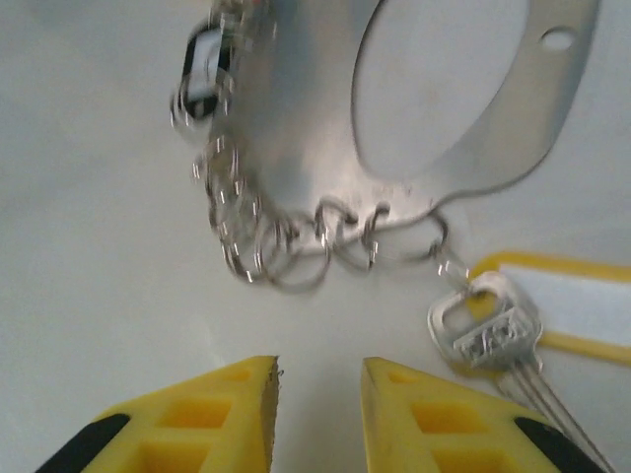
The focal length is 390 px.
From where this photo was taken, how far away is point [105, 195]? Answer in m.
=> 0.159
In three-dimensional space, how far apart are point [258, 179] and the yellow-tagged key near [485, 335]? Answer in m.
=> 0.083
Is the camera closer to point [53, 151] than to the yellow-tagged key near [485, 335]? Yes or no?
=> No
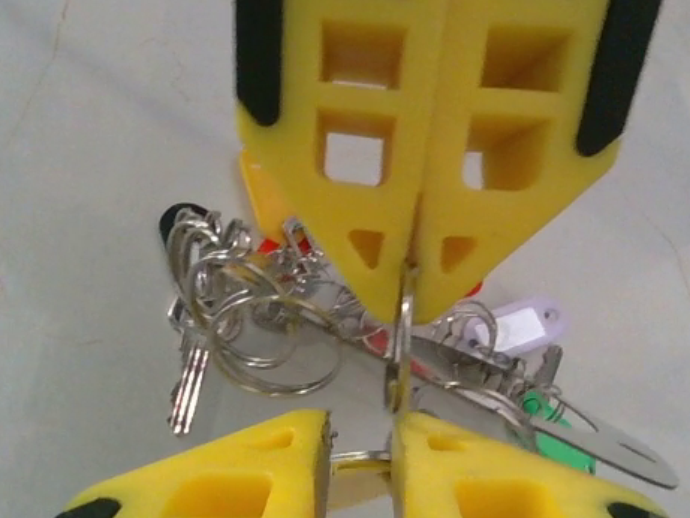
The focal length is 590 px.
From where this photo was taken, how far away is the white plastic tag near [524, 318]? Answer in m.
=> 0.264
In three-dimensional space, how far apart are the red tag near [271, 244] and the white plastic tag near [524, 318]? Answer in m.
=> 0.119
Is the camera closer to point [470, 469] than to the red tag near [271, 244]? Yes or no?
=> Yes
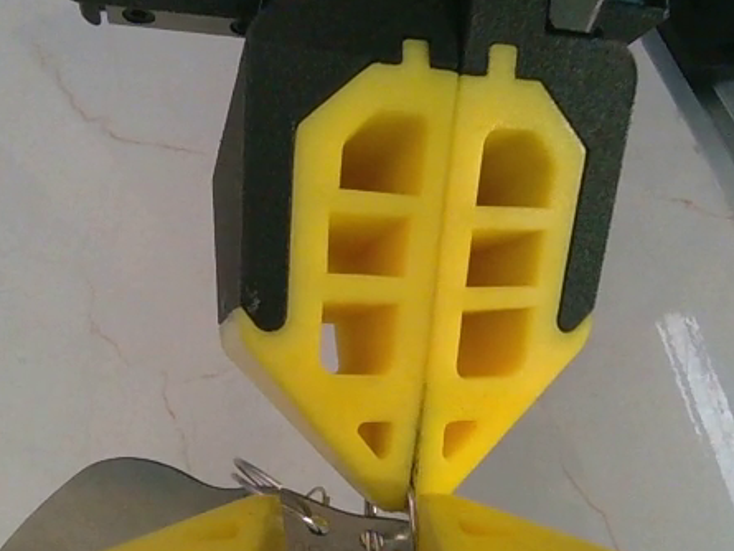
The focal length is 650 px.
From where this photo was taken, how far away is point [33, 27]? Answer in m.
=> 0.418
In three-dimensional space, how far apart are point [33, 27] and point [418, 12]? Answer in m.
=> 0.426
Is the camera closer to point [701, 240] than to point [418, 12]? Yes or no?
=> No
